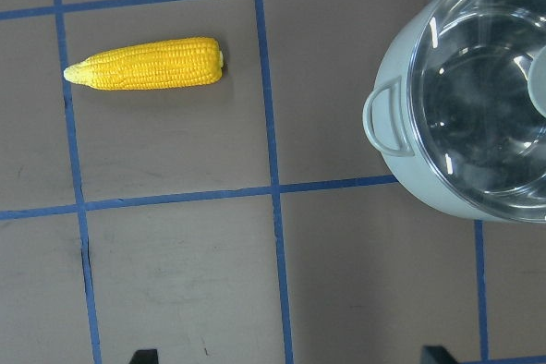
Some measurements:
Which of the image's two halves, right or left, should you print if you want the corn out of the print?
A) right
B) left
Answer: A
If you number the objects in this photo along a horizontal line so that the corn gets a larger number than the lid, do you start counting from the left or right?
A) right
B) left
Answer: A
Would a gripper starting at the right edge of the image have more or less risk of hitting the lid than one at the left edge?
A) more
B) less
Answer: A
